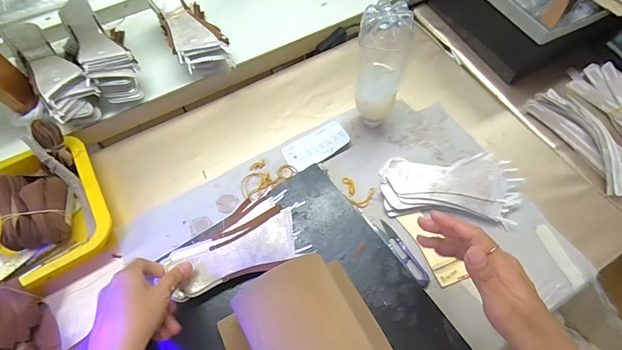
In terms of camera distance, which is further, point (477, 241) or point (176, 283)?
point (176, 283)

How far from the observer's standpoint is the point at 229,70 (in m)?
0.564

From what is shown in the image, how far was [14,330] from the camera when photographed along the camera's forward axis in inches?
15.42

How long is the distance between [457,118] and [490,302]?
1.129ft

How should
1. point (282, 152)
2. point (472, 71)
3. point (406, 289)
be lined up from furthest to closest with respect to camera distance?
point (472, 71) > point (282, 152) > point (406, 289)

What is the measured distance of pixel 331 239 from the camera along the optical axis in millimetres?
448

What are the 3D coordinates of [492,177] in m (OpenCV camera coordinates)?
(0.257, 0.003, 0.478)

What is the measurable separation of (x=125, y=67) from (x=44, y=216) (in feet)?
0.761

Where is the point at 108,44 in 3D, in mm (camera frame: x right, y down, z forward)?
(-301, -195, 504)

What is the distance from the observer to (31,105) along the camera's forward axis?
0.491m

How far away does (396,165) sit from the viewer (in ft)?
1.648

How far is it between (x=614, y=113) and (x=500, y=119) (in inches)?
7.17

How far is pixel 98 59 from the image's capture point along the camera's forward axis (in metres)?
0.481

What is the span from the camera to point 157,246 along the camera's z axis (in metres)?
0.465

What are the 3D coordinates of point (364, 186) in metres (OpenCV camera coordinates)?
(0.079, 0.018, 0.502)

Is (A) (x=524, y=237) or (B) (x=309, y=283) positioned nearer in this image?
(B) (x=309, y=283)

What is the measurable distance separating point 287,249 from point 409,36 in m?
0.296

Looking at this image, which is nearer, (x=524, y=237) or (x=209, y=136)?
(x=524, y=237)

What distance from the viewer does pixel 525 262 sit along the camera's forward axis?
0.459 meters

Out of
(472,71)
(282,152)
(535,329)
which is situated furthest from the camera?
(472,71)

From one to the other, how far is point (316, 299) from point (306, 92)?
380mm

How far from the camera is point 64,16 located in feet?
1.699
